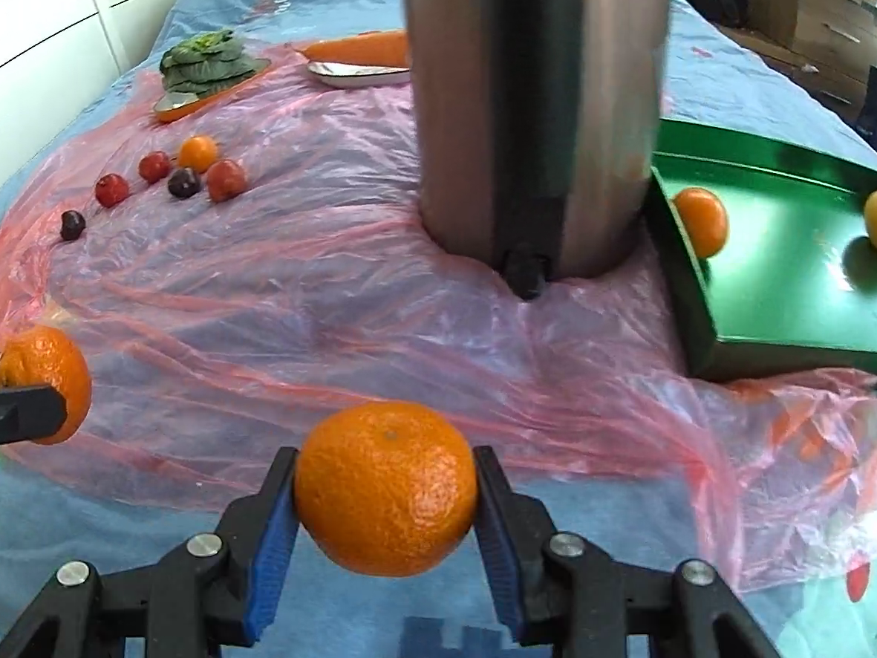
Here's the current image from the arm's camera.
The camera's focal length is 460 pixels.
Input: teleop here, will the orange seen at (387, 472) fit between the pads at 10 cm open? Return a boolean.
Output: True
Input: Need depth of the kettle seen at (572, 53) from the camera. [cm] Tell me briefly.
Output: Depth: 13.7 cm.
Input: How far is the kettle seen at (572, 53) from the orange seen at (387, 472) (cm)? Answer in a sentence.
Output: It's about 15.9 cm.
Input: Depth estimate for the orange seen at (387, 472), please. [cm] Tell me briefly.
Output: 9.4 cm from the camera.
